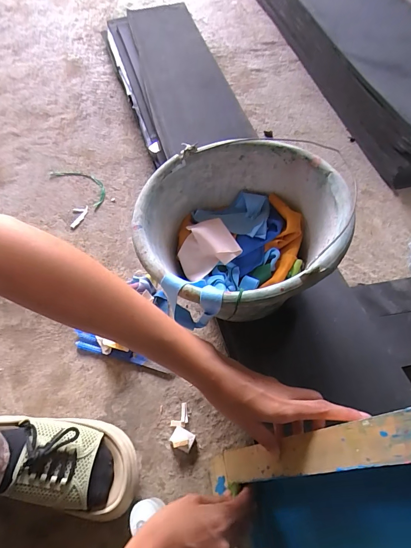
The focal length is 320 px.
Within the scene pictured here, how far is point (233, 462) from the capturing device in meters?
0.374

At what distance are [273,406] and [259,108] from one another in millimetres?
806

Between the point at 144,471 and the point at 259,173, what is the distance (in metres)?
0.443

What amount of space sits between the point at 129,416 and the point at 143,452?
0.053 metres

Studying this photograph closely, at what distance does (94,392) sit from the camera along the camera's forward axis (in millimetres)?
485

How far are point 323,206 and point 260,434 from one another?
0.912 ft

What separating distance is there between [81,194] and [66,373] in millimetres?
390

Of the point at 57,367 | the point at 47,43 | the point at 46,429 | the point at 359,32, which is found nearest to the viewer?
the point at 46,429

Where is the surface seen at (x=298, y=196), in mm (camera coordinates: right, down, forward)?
(129, -107, 441)

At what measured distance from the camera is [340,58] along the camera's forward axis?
785 millimetres

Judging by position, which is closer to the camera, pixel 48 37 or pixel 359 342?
pixel 359 342

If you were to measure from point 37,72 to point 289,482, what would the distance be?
47.36 inches

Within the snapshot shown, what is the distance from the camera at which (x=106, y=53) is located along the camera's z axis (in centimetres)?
97.7

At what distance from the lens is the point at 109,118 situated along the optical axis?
833 millimetres

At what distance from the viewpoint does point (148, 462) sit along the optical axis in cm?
43.5

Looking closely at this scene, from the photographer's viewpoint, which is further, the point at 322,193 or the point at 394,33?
the point at 394,33

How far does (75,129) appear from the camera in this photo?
808 millimetres

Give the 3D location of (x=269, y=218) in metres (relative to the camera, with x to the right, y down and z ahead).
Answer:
(0.092, -0.079, 0.455)

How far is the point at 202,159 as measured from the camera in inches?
17.00

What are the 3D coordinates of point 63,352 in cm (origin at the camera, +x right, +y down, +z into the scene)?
(-23.4, 12.9, 52.3)

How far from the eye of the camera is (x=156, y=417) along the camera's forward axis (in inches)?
18.37

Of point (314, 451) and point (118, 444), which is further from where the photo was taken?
point (118, 444)

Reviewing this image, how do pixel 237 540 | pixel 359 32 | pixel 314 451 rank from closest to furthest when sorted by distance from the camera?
pixel 314 451 → pixel 237 540 → pixel 359 32
